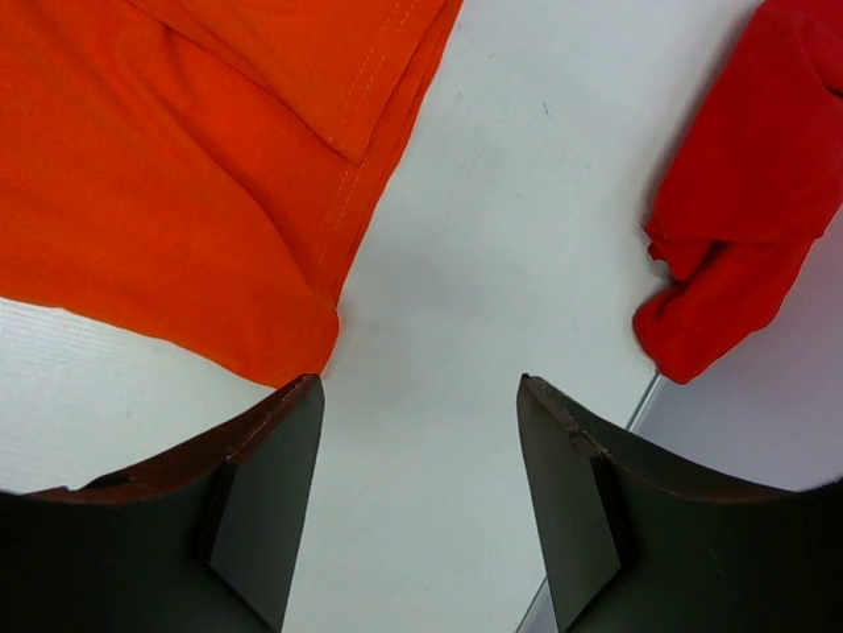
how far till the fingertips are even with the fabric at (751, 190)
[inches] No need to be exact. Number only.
6
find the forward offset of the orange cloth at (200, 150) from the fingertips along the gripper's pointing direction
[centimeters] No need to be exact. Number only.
12
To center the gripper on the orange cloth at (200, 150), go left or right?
left
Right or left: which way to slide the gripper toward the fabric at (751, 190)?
right
